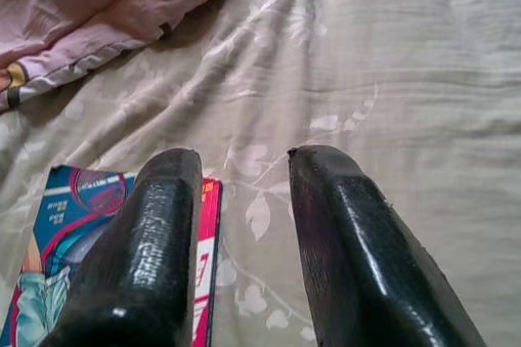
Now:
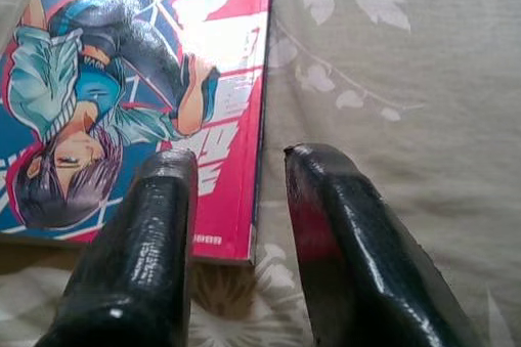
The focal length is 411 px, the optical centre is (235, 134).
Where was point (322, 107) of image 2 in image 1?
[254, 329]
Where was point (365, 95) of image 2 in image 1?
[288, 315]
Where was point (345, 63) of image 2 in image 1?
[274, 282]
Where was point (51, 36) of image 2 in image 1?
[46, 275]
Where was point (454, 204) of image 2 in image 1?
out of view
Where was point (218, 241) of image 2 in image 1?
out of view
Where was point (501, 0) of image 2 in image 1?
[408, 204]
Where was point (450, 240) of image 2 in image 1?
out of view
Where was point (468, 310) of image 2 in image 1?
out of view
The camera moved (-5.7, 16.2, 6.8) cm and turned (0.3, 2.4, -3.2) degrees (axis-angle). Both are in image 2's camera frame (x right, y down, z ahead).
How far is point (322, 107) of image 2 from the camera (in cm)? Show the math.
In image 1: (254, 329)
Lens distortion: small
Corrected for the turn = (254, 329) rotated by (-0.3, -2.4, 3.2) degrees = (226, 332)
Parallax in y = 332 - 107 = 225 px
Pixels from centre = 332 - 134 = 198 px
Depth = (focal length * move down - pixels from centre * move ahead) / parallax = (411 * 16.2 - 198 * 6.8) / 225 = (6658.2 - 1346.4) / 225 = 5311.8 / 225 = 23.6 cm
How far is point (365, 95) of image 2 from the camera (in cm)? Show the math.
In image 1: (288, 315)
Lens distortion: small
Corrected for the turn = (288, 315) rotated by (-0.3, -2.4, 3.2) degrees = (260, 319)
Parallax in y = 319 - 95 = 224 px
Pixels from centre = 319 - 134 = 185 px
Depth = (focal length * move down - pixels from centre * move ahead) / parallax = (411 * 16.2 - 185 * 6.8) / 224 = (6658.2 - 1258) / 224 = 5400.2 / 224 = 24.1 cm
